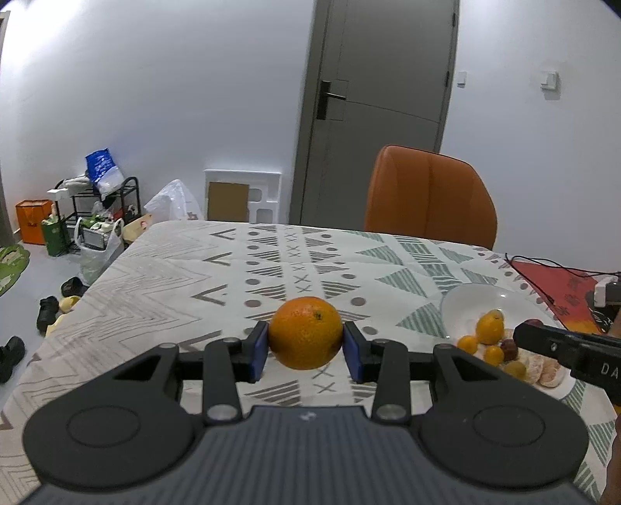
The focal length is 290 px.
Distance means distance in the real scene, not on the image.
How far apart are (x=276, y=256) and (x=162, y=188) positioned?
1539mm

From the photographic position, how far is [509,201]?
103.5 cm

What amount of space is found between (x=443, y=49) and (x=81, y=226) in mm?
2413

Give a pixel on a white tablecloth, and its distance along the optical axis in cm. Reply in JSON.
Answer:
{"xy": [163, 280], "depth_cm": 33.7}

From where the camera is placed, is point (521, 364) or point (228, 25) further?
point (228, 25)

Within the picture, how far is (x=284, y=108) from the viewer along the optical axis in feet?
4.800

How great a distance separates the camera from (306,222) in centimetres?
180.9

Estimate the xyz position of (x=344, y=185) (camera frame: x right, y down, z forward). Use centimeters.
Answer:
(22.2, -44.6, 170.6)

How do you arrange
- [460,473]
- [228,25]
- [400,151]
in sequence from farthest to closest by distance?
1. [228,25]
2. [400,151]
3. [460,473]

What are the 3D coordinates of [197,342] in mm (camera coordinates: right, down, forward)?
(-105, 79, 254)

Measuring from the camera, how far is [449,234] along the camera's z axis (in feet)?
2.708

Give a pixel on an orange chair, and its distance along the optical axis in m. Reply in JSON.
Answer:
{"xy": [429, 196], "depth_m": 0.801}

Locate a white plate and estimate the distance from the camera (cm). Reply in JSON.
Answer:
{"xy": [472, 301], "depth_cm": 33.4}

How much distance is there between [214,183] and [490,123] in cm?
155.2

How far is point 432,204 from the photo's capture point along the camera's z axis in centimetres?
80.9

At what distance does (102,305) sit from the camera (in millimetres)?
275

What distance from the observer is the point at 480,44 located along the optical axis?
3.394ft

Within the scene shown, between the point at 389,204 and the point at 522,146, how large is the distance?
0.815 metres

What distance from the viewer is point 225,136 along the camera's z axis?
1.509 m

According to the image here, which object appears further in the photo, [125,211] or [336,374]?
[125,211]
